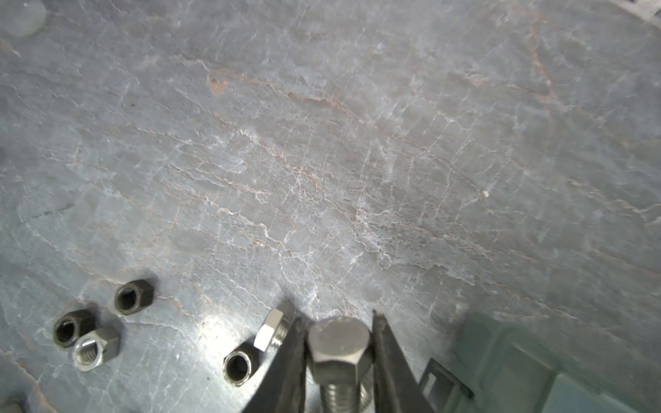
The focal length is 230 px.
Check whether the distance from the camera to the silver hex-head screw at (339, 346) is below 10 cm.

yes

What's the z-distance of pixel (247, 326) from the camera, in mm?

Somewhere near 169 mm.

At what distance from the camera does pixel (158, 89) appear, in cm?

It's about 21.0 cm away.

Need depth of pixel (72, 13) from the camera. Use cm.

The depth is 23.4 cm.

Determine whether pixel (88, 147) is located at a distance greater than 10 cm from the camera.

yes

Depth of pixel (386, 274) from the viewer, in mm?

That's 167 mm.

